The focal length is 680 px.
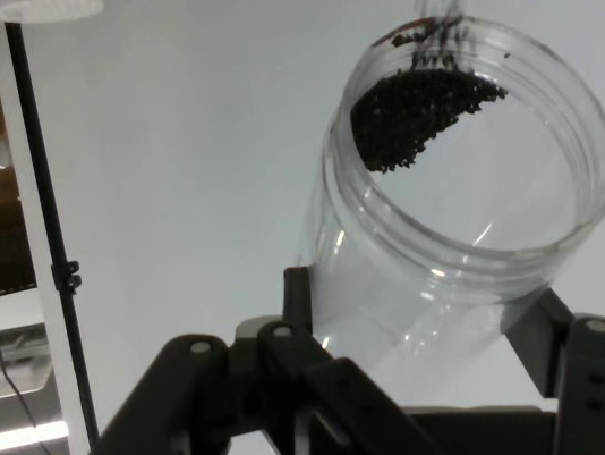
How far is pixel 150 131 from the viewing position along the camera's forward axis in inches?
40.38

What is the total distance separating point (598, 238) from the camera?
3.421 feet

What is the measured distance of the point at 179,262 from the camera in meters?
1.066

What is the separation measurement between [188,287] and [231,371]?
952 millimetres

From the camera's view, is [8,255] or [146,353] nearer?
[146,353]

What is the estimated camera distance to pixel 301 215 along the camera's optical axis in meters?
1.052

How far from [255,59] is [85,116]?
0.266m

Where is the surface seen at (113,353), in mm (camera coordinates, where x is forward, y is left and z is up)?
(1094, 298, -199)

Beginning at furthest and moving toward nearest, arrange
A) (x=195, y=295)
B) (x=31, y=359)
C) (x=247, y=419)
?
1. (x=31, y=359)
2. (x=195, y=295)
3. (x=247, y=419)

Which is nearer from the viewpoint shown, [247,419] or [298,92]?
[247,419]

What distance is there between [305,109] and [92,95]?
314 mm

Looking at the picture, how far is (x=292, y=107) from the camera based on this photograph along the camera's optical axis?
1020 millimetres

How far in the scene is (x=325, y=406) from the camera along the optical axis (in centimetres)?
11.1

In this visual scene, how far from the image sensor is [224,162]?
3.401 ft

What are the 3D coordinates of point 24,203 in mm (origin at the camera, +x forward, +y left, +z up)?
(1018, 409, 35)

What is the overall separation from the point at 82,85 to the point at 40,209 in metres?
0.191

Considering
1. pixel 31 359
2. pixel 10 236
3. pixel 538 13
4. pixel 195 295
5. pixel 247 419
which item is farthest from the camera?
pixel 31 359

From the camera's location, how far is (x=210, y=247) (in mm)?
1063

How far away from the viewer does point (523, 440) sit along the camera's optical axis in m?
0.110

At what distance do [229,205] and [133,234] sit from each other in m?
0.154

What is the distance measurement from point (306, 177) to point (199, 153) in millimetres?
165

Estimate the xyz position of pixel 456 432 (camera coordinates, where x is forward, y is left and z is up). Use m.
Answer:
(0.112, -0.025, -0.033)

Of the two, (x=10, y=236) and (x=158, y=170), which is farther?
(x=10, y=236)
